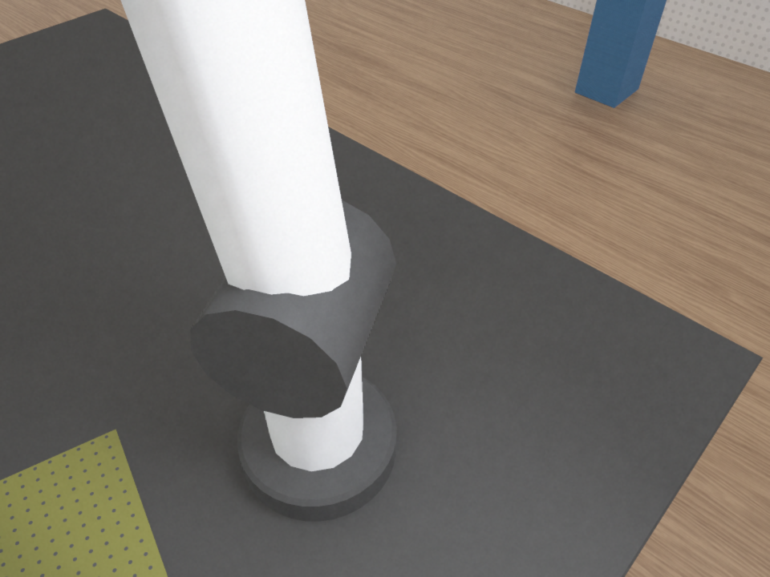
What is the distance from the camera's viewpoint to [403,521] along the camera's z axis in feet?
1.71

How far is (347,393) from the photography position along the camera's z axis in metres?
0.46

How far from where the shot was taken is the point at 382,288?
0.43 metres

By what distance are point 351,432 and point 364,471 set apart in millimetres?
38

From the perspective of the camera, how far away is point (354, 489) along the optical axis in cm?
50.4

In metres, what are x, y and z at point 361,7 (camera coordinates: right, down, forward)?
(-0.120, -1.420, 3.211)

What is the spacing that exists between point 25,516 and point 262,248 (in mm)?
359

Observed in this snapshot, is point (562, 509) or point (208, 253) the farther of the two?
point (208, 253)

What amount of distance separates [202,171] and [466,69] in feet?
8.69

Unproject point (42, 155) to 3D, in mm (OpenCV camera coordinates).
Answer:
(-475, -184, 880)

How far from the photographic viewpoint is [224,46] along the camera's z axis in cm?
26.6

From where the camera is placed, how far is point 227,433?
22.74 inches

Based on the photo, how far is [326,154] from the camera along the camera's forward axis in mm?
336

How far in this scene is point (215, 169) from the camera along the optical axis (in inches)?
12.19

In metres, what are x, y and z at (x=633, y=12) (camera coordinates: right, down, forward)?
(0.894, -0.995, 2.288)

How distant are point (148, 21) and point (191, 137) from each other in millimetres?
55

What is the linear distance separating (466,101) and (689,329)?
207.5 centimetres

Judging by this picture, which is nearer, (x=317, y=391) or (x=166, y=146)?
(x=317, y=391)

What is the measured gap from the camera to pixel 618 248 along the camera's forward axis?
1.97 meters

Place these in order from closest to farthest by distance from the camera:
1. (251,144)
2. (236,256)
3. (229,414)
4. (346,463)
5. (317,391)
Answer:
(251,144)
(236,256)
(317,391)
(346,463)
(229,414)

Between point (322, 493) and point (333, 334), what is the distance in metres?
0.19

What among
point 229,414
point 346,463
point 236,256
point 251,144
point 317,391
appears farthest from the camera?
point 229,414

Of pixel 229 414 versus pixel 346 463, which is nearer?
pixel 346 463
